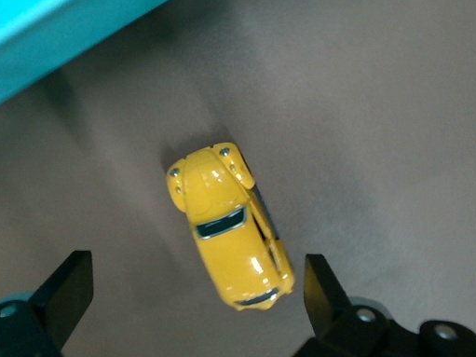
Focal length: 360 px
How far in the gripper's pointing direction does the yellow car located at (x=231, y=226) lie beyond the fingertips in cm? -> 3.1
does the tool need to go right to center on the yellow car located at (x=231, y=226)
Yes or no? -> Yes.
